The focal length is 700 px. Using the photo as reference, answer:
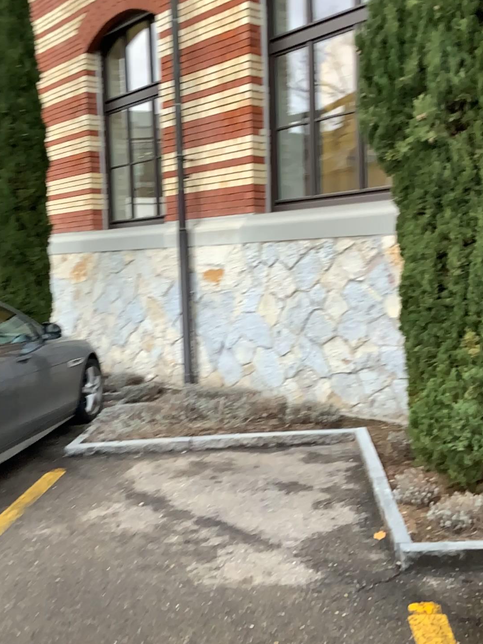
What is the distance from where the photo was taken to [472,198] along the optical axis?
10.9 feet

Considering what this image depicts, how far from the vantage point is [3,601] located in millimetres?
3237

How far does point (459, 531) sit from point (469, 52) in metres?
2.26

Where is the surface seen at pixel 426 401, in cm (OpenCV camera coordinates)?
(95, 41, 365)

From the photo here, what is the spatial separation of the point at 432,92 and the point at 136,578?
8.87 ft

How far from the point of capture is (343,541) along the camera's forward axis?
11.8 ft

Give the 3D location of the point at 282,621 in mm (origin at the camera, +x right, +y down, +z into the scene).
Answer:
(168, 1209, 2890)

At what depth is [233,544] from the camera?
12.1ft

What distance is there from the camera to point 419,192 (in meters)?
3.48

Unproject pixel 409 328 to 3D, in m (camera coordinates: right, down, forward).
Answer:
(0.90, 0.03, 3.77)

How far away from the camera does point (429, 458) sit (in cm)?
375

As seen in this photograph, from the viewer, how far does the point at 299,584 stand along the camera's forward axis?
10.5ft

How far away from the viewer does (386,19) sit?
3.55 metres

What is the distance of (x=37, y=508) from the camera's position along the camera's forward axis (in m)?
4.49
